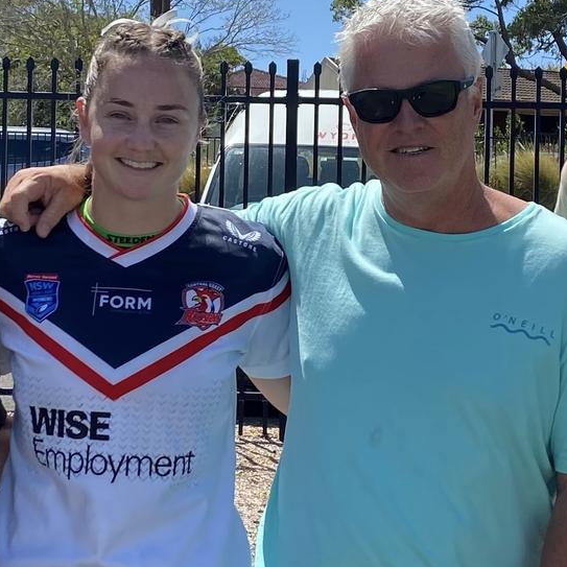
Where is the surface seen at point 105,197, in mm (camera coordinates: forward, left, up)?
(2020, 415, 200)

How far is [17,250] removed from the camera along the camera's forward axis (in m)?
1.99

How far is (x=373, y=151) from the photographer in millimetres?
1977

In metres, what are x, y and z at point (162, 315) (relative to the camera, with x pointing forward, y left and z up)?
(1.92, 0.27, -0.07)

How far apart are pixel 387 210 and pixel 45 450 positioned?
0.94m

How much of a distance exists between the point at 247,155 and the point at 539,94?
6.36 ft

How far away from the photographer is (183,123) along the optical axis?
2.00 metres

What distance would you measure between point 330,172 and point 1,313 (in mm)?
6334

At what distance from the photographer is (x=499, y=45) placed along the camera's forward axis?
7.86 metres

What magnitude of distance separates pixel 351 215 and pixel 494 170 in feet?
25.6

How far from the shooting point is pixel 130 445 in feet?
6.01

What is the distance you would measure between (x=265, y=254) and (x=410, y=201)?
0.38 meters

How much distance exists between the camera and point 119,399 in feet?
6.06

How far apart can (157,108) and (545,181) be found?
964 cm

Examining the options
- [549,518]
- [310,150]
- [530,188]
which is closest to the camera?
[549,518]

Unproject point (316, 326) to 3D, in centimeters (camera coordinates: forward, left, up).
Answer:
(196, -8, -10)

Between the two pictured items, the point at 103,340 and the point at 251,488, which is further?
the point at 251,488

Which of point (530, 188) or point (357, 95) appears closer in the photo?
point (357, 95)

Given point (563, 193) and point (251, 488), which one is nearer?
point (563, 193)

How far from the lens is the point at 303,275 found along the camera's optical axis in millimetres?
2068

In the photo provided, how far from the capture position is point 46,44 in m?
26.7

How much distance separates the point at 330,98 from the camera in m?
5.80

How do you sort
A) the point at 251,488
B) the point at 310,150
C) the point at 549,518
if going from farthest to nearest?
the point at 310,150
the point at 251,488
the point at 549,518
